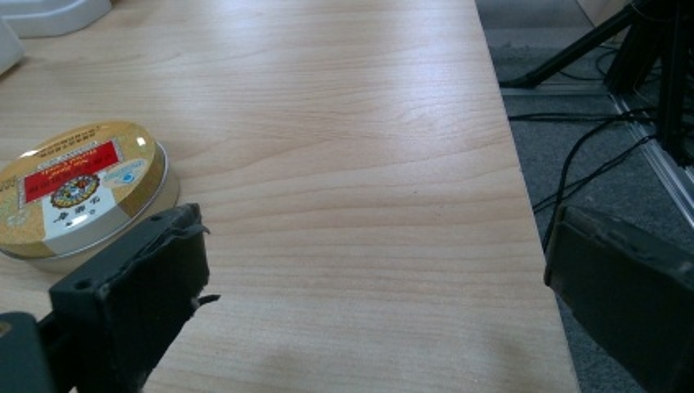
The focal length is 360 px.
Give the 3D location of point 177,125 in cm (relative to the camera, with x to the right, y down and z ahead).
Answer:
(-9.6, -4.0, 20.2)

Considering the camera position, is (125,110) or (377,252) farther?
(125,110)

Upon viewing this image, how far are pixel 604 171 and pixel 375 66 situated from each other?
0.835 metres

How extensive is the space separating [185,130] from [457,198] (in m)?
0.149

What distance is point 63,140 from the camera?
0.534 feet

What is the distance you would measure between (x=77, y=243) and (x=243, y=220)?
5.9 cm

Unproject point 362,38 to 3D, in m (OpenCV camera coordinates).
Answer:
(0.011, -0.109, 0.246)

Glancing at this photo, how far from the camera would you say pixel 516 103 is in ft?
3.297

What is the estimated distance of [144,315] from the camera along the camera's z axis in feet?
0.209

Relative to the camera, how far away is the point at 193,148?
186mm

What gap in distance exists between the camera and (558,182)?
0.807 m

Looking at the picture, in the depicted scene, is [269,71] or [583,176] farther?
[583,176]

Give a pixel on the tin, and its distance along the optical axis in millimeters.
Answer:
(77, 189), 139 millimeters

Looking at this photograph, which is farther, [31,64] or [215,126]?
[31,64]

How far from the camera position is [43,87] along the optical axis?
24.9 cm

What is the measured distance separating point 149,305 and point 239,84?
0.605 ft

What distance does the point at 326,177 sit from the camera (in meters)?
0.162

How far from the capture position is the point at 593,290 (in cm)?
7.3
